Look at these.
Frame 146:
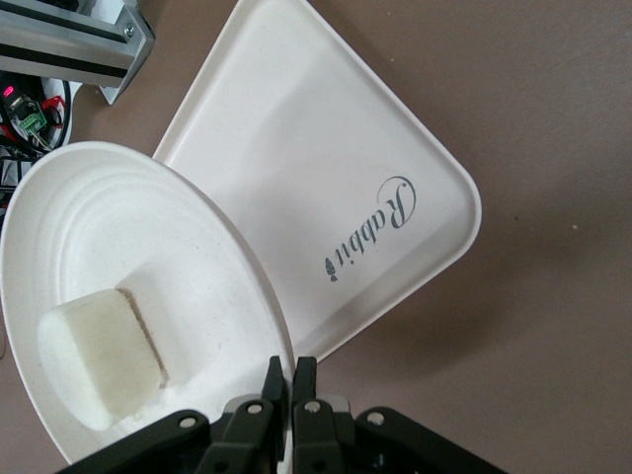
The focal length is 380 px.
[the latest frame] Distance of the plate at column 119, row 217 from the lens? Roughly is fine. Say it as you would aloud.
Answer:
seventeen centimetres
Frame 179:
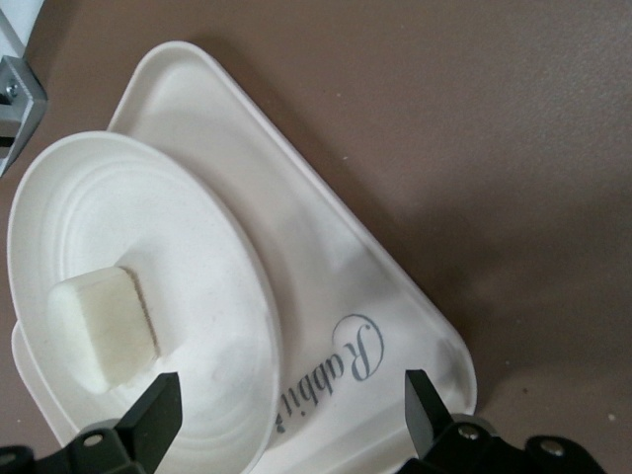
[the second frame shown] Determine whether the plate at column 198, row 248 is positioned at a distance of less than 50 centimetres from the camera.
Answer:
yep
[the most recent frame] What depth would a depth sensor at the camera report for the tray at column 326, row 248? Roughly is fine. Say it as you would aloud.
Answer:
seventeen centimetres
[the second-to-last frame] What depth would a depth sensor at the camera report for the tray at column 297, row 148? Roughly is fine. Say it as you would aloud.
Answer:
twenty-six centimetres
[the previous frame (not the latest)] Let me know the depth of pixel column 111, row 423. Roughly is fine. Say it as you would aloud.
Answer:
seventeen centimetres
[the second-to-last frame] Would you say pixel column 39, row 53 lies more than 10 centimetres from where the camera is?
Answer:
yep
